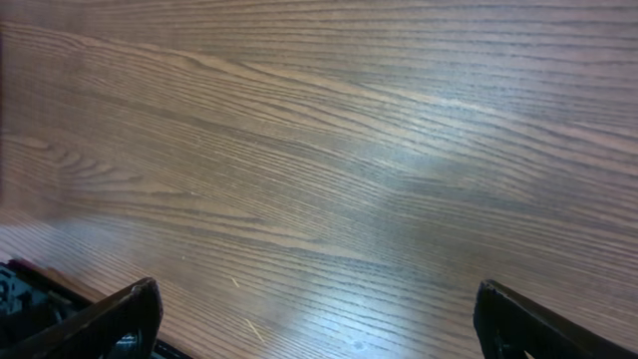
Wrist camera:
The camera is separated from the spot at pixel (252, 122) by 14 in.
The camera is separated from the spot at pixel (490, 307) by 3 in.
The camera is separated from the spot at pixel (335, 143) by 13 in.
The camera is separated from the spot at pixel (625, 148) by 10 in.
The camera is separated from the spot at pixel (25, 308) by 17 in.
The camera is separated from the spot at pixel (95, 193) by 18 in.
